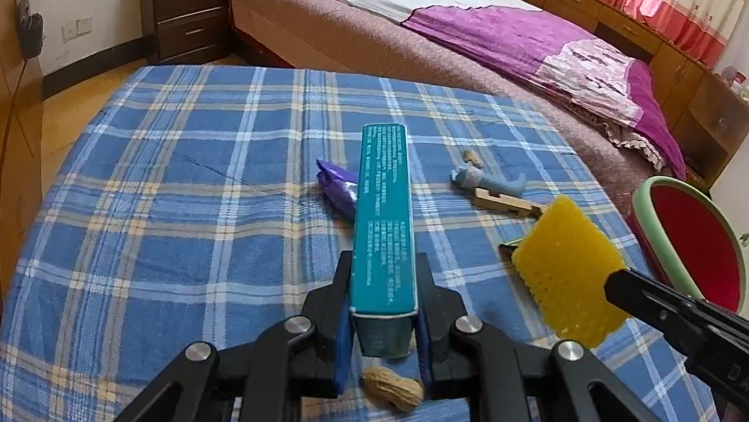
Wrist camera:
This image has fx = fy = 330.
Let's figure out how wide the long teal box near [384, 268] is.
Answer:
1.9 centimetres
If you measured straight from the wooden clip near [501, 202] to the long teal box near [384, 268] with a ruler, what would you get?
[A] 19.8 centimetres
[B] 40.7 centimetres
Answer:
[A] 19.8 centimetres
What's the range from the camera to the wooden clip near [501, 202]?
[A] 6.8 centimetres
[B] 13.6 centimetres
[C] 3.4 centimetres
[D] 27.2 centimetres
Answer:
[D] 27.2 centimetres
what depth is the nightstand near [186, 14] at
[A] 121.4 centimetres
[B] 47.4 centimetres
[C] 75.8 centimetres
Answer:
[A] 121.4 centimetres
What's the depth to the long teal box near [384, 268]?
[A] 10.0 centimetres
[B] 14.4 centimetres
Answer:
[A] 10.0 centimetres
